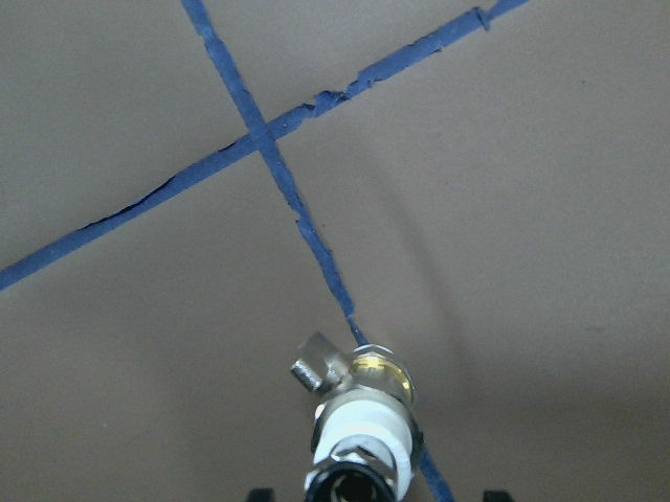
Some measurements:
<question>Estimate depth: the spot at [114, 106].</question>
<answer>around 262 mm</answer>
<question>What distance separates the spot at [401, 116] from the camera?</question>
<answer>around 246 mm</answer>
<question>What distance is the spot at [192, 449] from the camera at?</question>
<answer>around 271 mm</answer>
